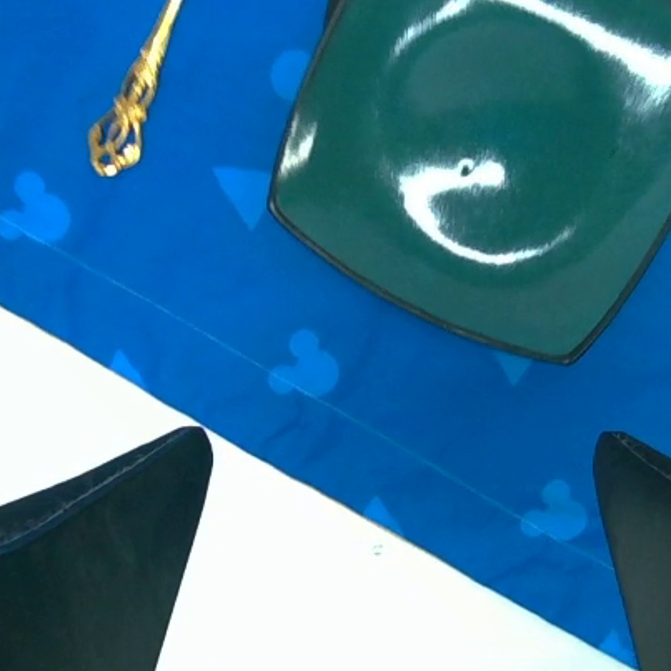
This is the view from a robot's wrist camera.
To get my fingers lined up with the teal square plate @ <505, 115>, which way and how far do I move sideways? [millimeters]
right: 42 millimeters
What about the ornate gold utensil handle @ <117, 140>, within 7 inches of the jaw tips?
no
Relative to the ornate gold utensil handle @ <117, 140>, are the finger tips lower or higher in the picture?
lower
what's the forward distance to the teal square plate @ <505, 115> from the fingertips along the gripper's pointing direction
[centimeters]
20.8 centimeters
